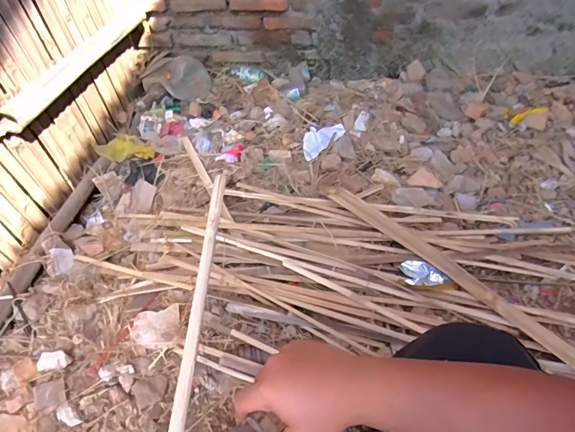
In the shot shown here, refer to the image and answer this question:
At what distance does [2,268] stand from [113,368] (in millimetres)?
382

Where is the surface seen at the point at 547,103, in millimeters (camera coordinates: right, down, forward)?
(896, -389, 1333)

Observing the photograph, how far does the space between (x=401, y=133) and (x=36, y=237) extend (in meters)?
1.111

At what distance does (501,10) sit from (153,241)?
56.00 inches

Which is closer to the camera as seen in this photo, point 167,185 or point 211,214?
point 211,214

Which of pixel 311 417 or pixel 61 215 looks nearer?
pixel 311 417

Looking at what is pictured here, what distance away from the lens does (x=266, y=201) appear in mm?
1092

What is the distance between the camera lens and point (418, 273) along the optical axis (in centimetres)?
89.7

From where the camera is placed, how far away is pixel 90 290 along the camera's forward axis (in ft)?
3.102

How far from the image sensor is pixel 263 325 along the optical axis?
0.893 m

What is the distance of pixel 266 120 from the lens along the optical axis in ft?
4.511

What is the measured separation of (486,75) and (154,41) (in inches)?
51.17

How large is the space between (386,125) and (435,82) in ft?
1.057

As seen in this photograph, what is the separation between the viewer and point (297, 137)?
1.305 m

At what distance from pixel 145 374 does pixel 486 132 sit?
1175 millimetres

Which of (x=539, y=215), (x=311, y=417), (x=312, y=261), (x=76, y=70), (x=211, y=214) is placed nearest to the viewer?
(x=311, y=417)

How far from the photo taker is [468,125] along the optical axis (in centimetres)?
123.3

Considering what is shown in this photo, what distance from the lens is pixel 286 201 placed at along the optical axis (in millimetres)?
1083

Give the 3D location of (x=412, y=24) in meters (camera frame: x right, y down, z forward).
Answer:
(0.449, -0.688, 1.393)

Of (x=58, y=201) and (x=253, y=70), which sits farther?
(x=253, y=70)

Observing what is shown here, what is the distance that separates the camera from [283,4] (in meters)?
1.368

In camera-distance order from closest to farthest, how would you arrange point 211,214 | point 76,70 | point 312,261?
point 211,214
point 312,261
point 76,70

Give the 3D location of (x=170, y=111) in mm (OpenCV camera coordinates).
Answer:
(-437, -390, 1438)
